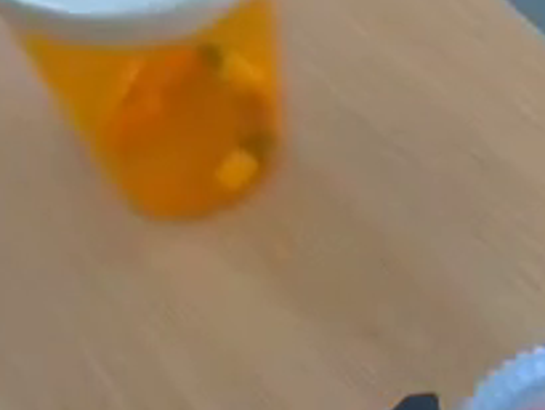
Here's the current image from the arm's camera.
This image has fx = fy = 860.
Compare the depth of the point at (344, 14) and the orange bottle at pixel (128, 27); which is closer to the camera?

The orange bottle at pixel (128, 27) is closest.

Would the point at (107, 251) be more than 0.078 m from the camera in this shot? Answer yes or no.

yes

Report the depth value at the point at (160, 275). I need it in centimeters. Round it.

Roughly 18 cm.

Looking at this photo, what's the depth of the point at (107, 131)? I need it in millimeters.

It's 155 mm away.

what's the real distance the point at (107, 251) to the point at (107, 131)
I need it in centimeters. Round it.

It comes to 3 cm.

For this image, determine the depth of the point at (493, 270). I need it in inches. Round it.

About 7 in from the camera.

